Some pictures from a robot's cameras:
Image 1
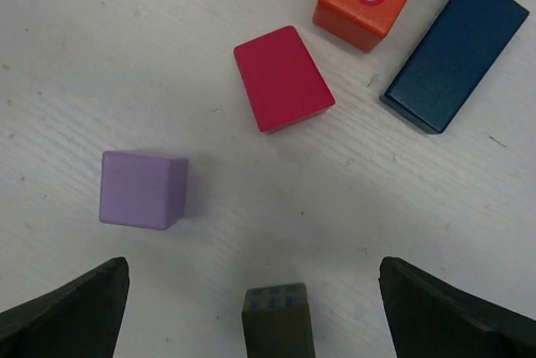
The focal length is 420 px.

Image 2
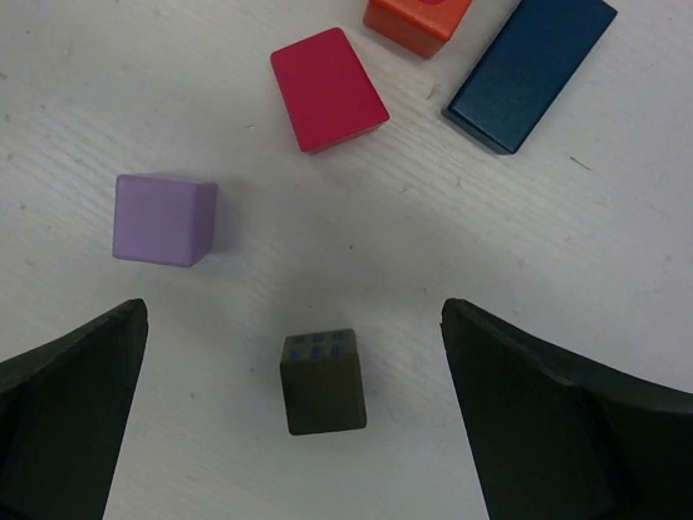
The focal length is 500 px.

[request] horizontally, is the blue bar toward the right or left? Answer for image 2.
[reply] Right
